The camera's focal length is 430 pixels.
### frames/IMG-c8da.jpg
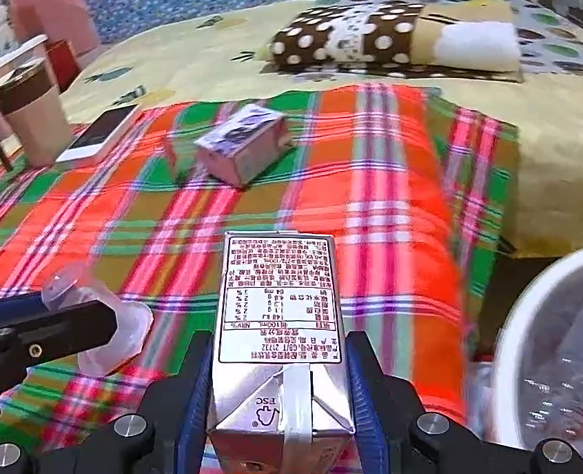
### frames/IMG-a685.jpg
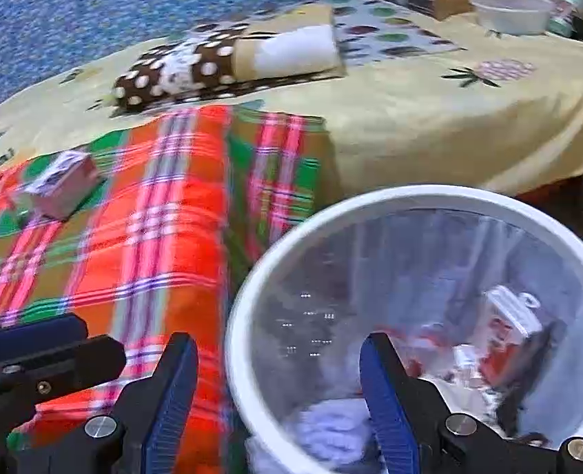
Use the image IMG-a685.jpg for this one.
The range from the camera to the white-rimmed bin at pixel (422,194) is 31.4cm.
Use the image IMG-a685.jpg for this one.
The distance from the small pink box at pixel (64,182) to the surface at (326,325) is 29.1cm.
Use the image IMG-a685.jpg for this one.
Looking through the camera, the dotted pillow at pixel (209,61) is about 76.7cm away.
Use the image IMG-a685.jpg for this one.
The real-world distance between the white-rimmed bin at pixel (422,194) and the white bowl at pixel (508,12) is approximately 83.2cm.
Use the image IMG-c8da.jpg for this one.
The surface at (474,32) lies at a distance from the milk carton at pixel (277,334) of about 71.8cm.
